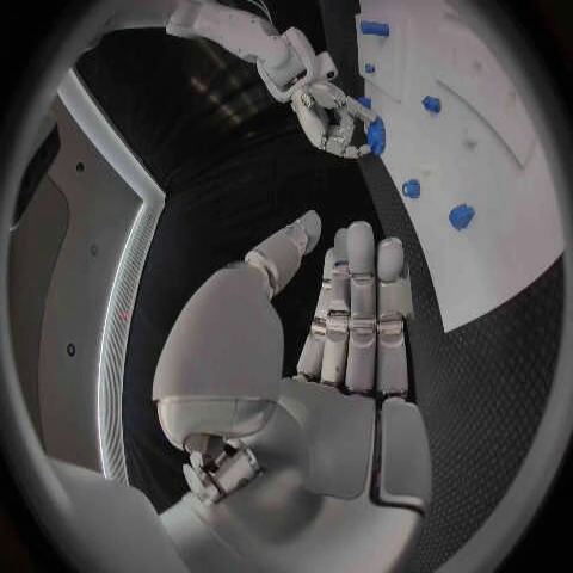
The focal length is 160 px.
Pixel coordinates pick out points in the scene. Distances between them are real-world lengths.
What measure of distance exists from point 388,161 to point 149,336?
1.384m

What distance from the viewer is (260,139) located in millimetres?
1114

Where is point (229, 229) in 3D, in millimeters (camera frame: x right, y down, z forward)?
(-354, -270, 908)

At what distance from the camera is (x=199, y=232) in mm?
994

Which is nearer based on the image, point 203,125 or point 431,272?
point 431,272

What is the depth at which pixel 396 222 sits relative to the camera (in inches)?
9.92

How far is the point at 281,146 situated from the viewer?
1.034 m

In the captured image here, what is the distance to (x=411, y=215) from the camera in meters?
0.197

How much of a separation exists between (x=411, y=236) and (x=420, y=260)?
3.7 cm

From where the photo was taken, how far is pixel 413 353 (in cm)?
21.8

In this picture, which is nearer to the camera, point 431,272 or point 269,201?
point 431,272

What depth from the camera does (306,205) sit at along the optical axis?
789mm

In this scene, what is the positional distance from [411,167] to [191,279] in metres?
1.043

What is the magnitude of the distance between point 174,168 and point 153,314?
3.641ft

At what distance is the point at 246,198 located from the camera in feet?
3.129

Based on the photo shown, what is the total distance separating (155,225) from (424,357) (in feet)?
6.456

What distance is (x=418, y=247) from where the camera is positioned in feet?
0.644

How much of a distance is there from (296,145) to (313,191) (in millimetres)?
444

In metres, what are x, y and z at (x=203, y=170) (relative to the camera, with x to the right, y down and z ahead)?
(-0.814, -0.885, 1.270)

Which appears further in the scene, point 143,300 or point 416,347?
point 143,300

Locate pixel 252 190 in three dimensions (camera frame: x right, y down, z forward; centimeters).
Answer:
(-23.7, -49.4, 96.2)
